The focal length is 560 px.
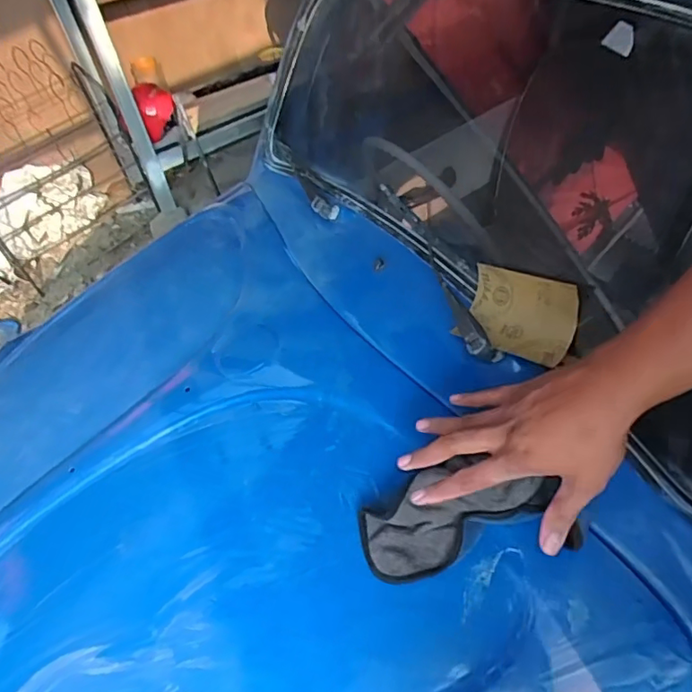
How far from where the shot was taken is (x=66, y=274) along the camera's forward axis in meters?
2.472

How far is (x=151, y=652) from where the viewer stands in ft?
1.894

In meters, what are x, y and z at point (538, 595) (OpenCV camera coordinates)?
(0.185, 0.241, 0.535)

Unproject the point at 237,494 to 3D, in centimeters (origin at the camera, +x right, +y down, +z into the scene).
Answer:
(-12.8, 17.5, 65.3)

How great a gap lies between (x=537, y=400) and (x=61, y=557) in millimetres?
577

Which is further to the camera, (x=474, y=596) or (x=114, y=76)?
(x=114, y=76)

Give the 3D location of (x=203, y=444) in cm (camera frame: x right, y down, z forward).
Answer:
(-18.2, 12.5, 70.6)

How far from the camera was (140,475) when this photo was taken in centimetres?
69.6

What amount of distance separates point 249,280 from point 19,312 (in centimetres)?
191.9

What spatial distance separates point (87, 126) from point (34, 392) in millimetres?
1867

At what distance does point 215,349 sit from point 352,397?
22.8 cm

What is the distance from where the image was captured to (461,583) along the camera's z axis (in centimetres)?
55.5

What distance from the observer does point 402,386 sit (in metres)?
0.679

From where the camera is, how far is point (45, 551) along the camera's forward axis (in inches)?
26.68

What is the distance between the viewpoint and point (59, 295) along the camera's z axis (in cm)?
242.3

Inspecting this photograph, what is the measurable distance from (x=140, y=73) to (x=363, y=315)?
229.5 centimetres

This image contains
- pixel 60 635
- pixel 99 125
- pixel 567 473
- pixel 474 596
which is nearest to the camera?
pixel 567 473

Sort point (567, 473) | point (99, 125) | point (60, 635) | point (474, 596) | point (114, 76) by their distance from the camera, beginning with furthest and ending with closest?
point (99, 125) > point (114, 76) > point (60, 635) > point (474, 596) > point (567, 473)

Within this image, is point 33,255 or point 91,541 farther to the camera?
point 33,255

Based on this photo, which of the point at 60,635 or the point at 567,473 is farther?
the point at 60,635

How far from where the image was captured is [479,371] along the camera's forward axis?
0.670 metres

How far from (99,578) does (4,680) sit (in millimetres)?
140

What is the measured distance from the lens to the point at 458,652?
52.8cm
